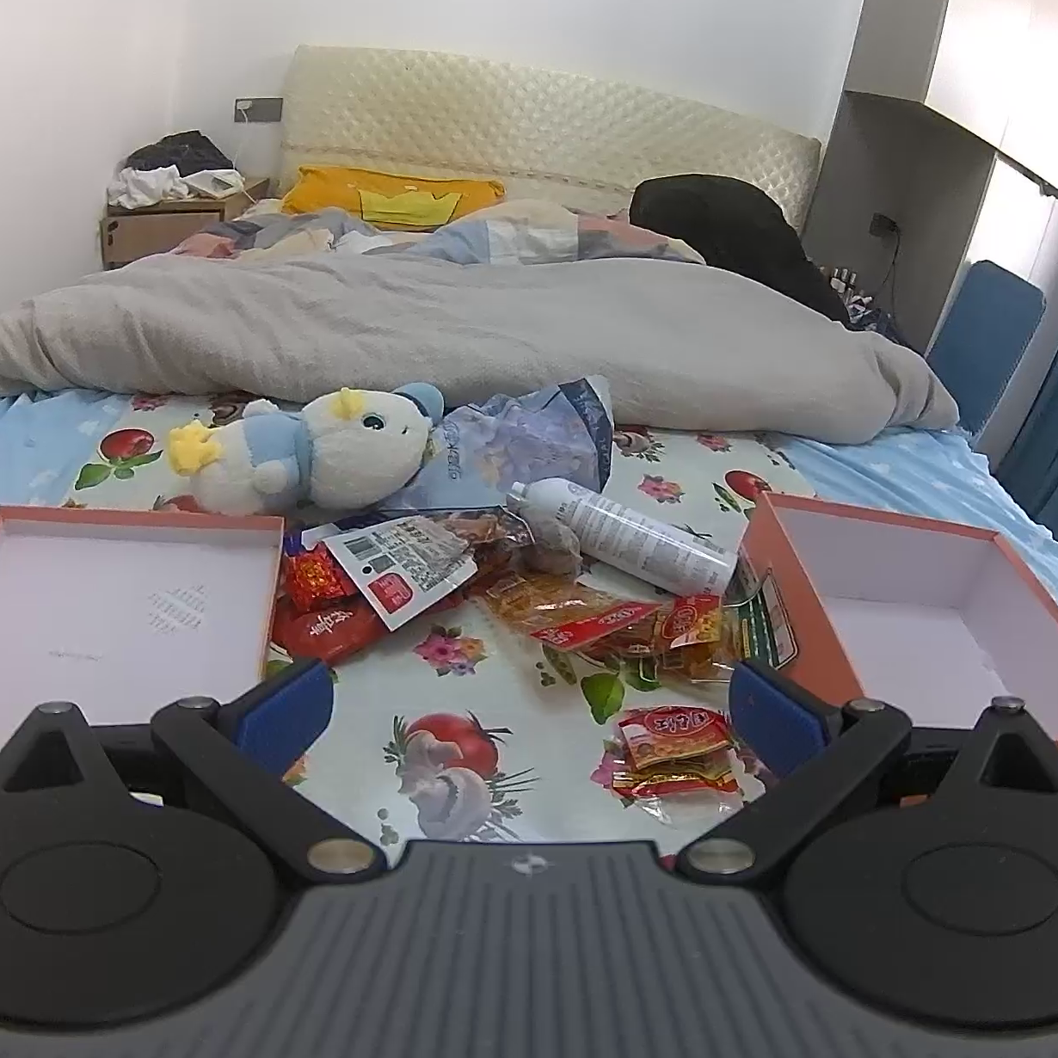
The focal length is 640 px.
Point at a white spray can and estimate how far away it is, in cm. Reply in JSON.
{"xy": [618, 536], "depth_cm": 59.9}
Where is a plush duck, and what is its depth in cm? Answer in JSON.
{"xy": [354, 446], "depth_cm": 55.3}
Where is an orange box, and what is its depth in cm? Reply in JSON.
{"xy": [928, 618], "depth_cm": 64.1}
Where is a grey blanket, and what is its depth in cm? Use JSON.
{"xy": [694, 346], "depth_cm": 93.7}
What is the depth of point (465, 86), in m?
1.691
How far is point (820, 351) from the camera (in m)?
0.997
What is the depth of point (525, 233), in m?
1.151
